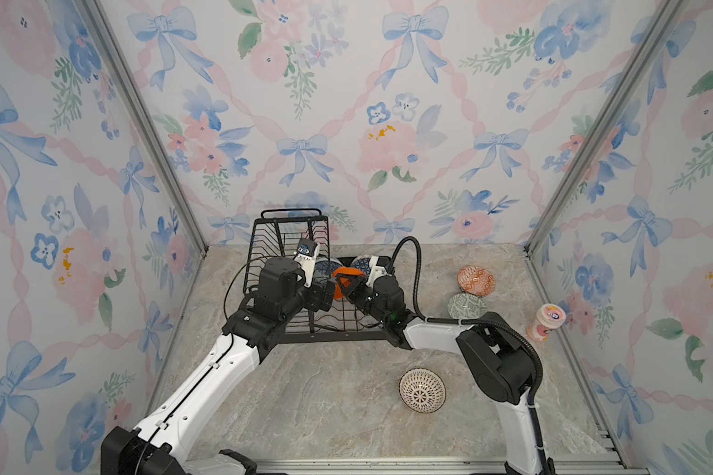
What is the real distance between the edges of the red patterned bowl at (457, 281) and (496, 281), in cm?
11.5
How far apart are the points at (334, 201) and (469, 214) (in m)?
0.453
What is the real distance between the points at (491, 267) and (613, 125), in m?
0.491
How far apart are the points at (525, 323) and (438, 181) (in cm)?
50.0
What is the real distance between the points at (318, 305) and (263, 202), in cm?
55.7
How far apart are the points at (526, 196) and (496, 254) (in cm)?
21.2
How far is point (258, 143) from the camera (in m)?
0.965
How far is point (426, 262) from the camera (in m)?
1.188
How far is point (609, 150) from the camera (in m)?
0.895
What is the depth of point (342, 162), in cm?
101.4
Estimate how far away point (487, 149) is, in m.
0.979
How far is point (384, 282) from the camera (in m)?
0.784
